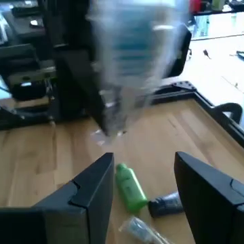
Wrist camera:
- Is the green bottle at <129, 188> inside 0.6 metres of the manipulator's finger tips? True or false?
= True
